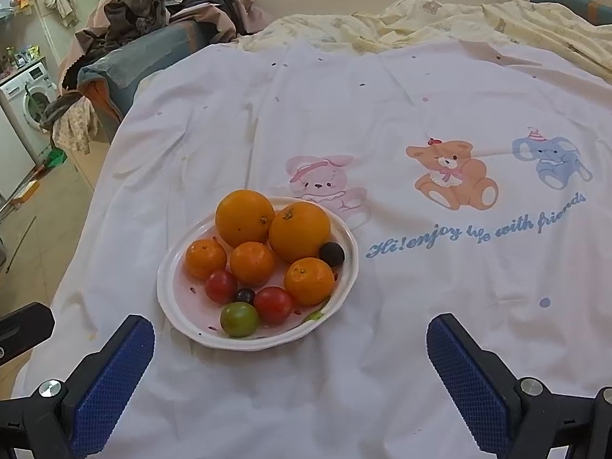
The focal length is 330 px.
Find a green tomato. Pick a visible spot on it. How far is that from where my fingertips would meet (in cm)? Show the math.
Where the fingertips would meet: at (293, 315), depth ~ 12.9 cm
Green tomato: at (238, 318), depth ~ 26.9 cm
Ahead = object depth - fingertip depth = 26.9 - 12.9 = 14.0 cm
Right of the fingertips ~ -4.5 cm
Down from the fingertips ~ 4.3 cm
Distance = sqrt(ahead**2 + right**2 + down**2) = sqrt(14.0**2 + (-4.5)**2 + 4.3**2) = 15.3 cm
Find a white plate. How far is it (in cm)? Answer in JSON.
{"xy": [187, 308], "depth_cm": 30.3}
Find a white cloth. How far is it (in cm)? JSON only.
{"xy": [334, 435], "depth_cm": 20.3}
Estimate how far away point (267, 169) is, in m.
0.451
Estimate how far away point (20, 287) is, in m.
1.150
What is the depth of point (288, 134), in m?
0.508
